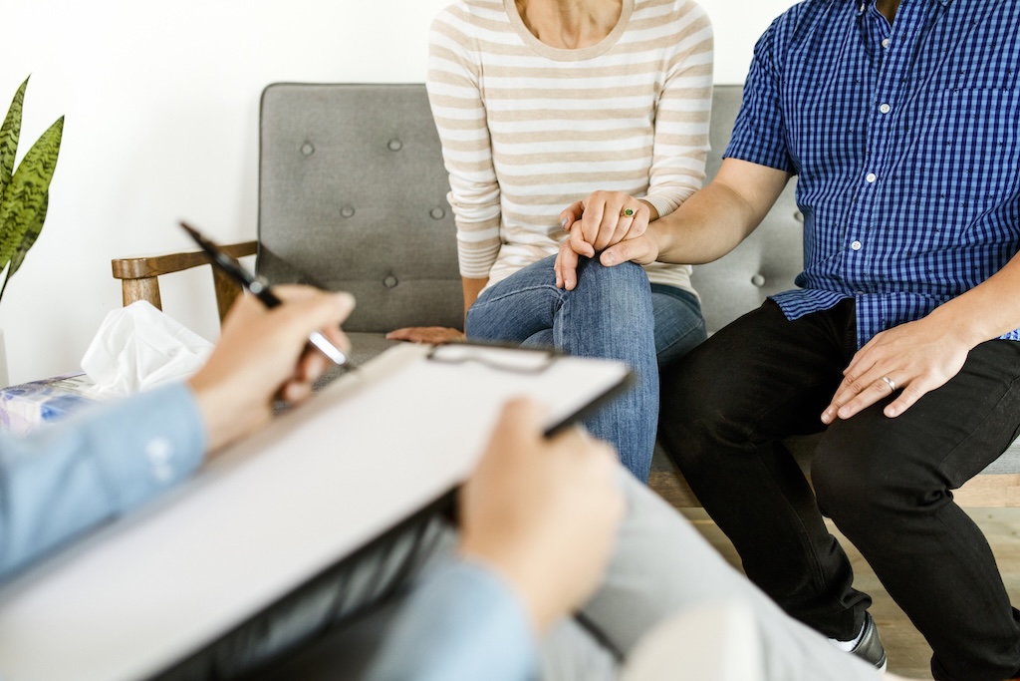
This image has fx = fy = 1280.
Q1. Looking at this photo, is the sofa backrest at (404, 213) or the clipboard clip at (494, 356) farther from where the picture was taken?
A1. The sofa backrest

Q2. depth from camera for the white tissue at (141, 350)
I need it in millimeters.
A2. 1730 mm

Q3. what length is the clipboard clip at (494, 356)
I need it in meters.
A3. 0.101 m

